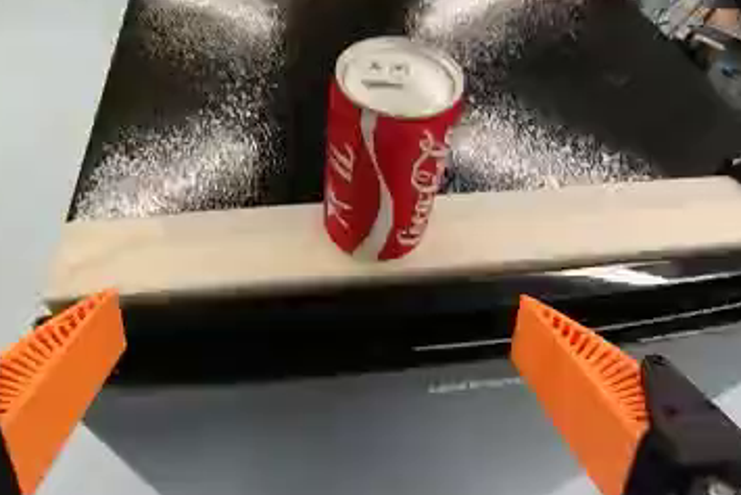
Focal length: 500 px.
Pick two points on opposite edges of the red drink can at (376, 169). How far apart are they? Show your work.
True size ~ 11.2 cm
Edge pixels: (354, 253), (411, 39)
Size in pixels = sqrt((411 - 354)**2 + (253 - 39)**2) = 221 px
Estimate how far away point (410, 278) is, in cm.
27.2
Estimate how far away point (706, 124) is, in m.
0.35
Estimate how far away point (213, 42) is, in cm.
42.1
